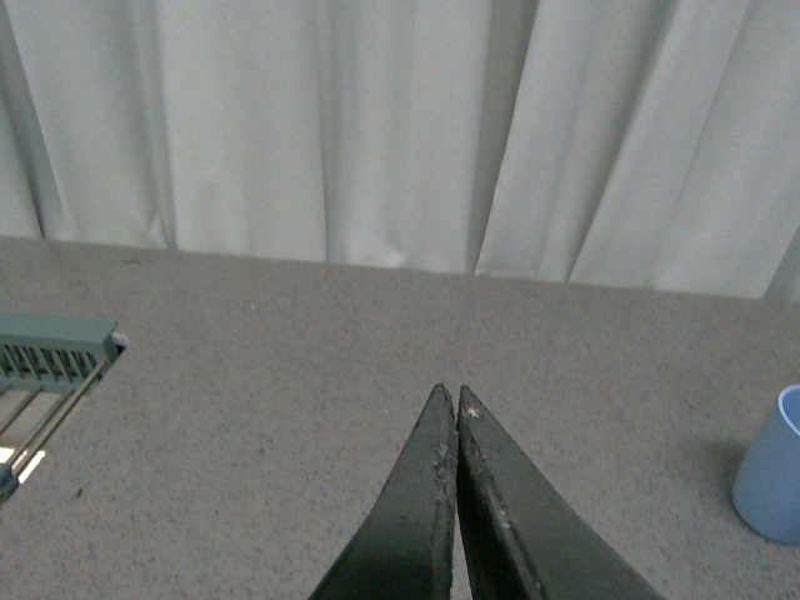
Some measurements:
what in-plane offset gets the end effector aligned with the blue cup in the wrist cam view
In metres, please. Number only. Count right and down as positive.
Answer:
[0.260, 0.220]
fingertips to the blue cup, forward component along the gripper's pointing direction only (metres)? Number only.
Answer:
0.171
